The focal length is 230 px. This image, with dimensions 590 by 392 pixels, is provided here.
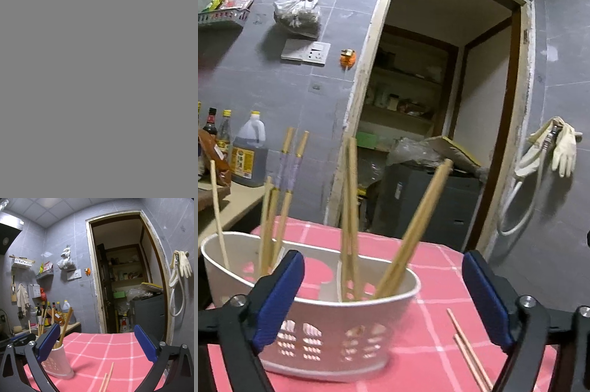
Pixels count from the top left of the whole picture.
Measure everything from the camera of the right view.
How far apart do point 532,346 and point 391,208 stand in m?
1.422

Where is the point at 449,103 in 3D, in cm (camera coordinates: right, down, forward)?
(53.3, -86.6, 203.8)

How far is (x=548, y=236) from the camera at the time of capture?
2.640 feet

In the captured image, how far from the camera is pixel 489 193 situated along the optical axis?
1069 millimetres

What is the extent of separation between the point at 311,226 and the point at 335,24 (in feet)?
2.398

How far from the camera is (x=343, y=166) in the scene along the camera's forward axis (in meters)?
0.832

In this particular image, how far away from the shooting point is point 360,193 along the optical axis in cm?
201.1

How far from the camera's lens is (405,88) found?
6.733 ft

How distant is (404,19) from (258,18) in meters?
1.626

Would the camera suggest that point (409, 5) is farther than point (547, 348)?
Yes

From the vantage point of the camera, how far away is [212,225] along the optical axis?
378mm

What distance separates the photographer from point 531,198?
92.1cm

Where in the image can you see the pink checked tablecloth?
[417, 390]

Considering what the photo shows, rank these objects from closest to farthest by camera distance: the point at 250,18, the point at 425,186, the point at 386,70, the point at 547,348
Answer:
the point at 547,348 < the point at 250,18 < the point at 425,186 < the point at 386,70

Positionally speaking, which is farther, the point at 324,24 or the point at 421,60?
the point at 421,60

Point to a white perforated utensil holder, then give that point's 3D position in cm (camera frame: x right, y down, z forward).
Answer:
(323, 334), at (-5.3, 10.8, 15.2)

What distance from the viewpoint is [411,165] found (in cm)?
140.8

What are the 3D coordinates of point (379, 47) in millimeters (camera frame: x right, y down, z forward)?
(-118, -1413, 1889)

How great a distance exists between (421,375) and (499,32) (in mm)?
1962
